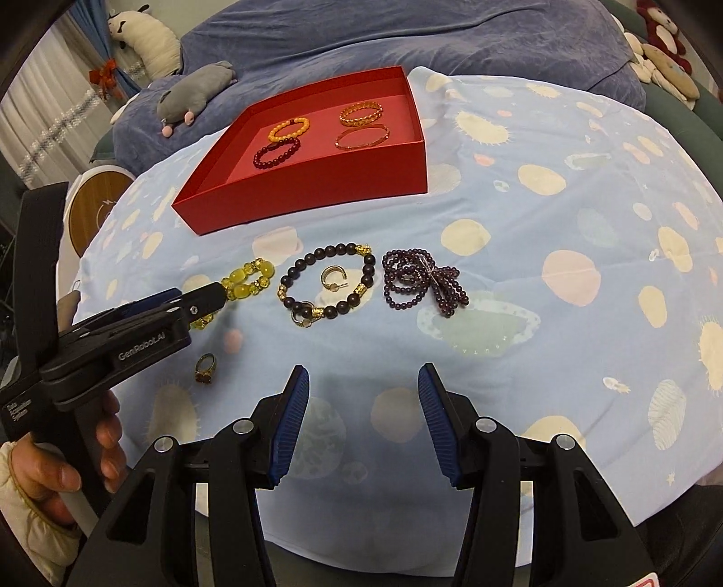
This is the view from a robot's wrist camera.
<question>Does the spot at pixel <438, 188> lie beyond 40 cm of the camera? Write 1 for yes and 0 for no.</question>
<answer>0</answer>
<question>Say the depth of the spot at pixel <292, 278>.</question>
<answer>approximately 19.7 cm</answer>
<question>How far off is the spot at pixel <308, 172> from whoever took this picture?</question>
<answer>approximately 19.2 cm</answer>
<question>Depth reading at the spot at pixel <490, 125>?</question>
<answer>approximately 23.8 cm</answer>
